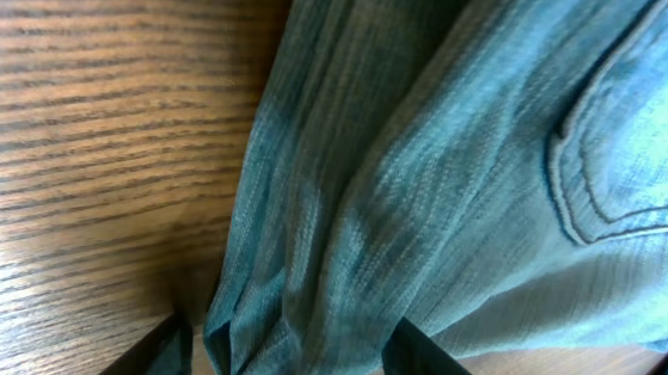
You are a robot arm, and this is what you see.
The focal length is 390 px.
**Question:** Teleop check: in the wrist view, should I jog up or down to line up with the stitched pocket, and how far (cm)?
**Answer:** up by 3.8 cm

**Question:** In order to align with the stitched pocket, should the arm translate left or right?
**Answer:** right

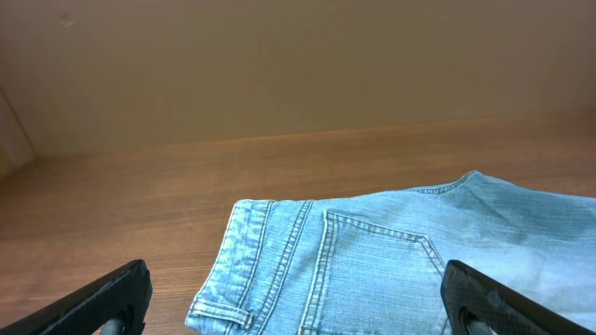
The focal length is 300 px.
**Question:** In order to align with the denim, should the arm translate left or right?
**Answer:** right

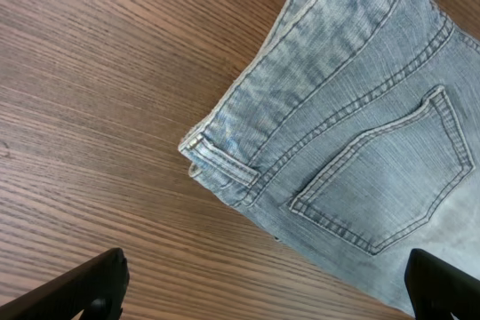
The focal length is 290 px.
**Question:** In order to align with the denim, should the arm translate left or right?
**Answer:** right

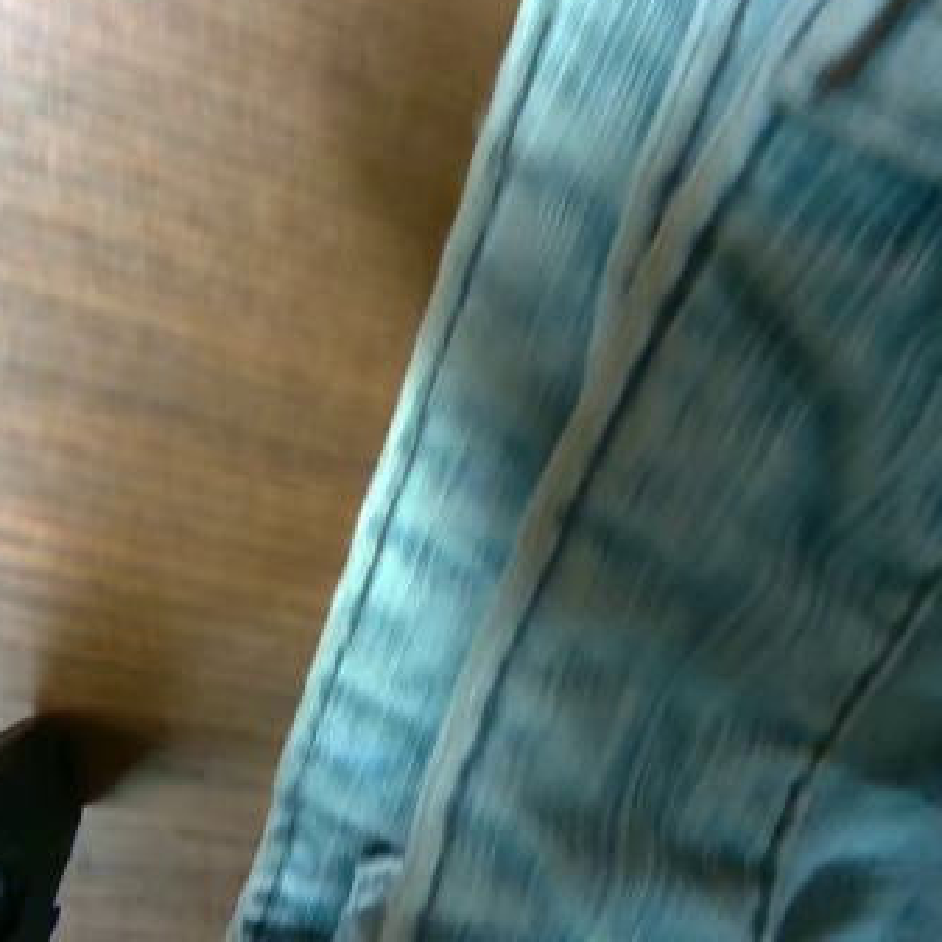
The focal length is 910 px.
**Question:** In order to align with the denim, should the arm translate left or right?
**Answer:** right

